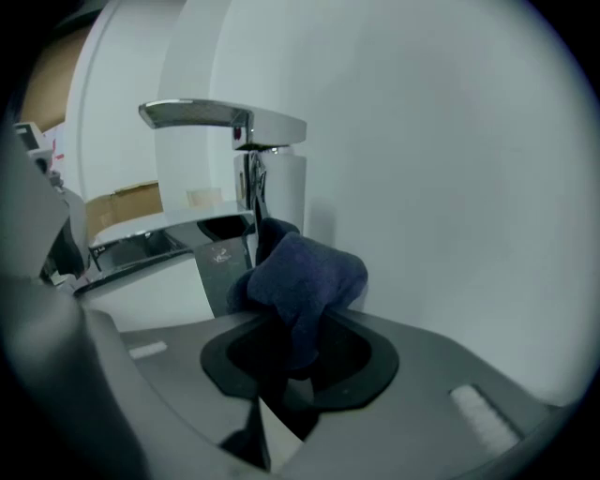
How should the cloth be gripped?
Pinch a fold gently, then lift.
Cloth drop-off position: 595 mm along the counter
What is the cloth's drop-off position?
The cloth's drop-off position is 595 mm along the counter.
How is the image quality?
Slightly soft, with dark fisheye corners.
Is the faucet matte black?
No, the faucet is shiny chrome.
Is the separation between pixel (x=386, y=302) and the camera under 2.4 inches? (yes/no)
No
